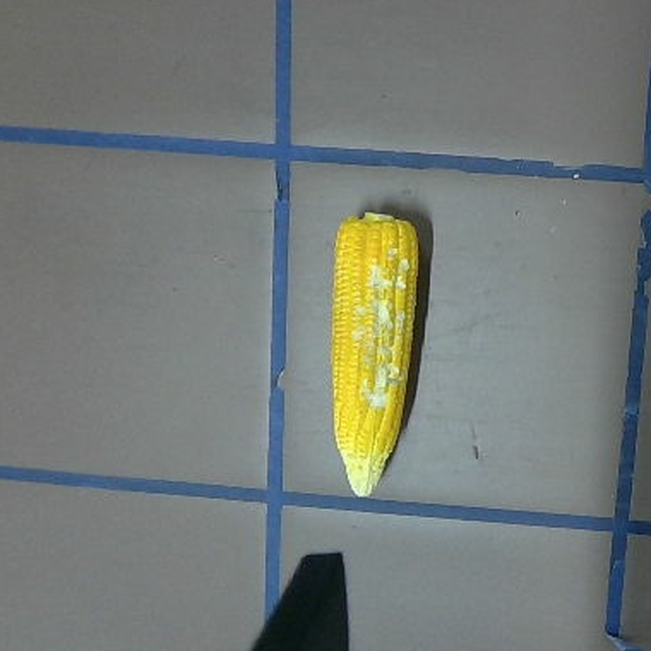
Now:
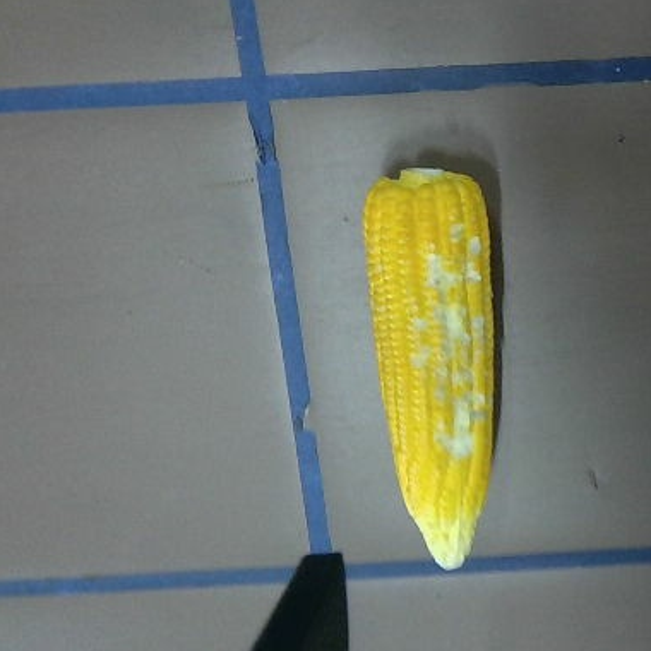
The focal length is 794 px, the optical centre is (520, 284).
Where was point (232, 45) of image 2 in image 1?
[272, 123]
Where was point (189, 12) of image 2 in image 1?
[245, 100]
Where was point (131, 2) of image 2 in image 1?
[215, 90]
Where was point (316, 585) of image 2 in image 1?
on the gripper
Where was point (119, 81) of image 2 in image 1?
[200, 131]
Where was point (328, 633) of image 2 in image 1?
on the gripper
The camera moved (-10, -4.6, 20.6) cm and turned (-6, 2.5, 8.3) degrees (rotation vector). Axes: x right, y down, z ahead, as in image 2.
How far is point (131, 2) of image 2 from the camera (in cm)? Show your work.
In image 1: (215, 90)
Lens distortion: small
Corrected for the turn = (215, 90) rotated by (6, -2.5, -8.3) degrees = (133, 47)
Disparity in y = 47 − 2 = 45 px
Pixels from centre = 47 − 284 = -237 px
Depth = (focal length × move down − pixels from centre × move ahead) ÷ disparity = (794 × (-4.6) − (-237) × 20.6) ÷ 45 = (-3652.4 − (-4882.2)) ÷ 45 = 1229.8 ÷ 45 = 27.3 cm
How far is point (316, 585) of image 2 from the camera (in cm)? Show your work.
In image 1: it moves with the camera, so can't triangulate
Depth ≈ 13.2 cm
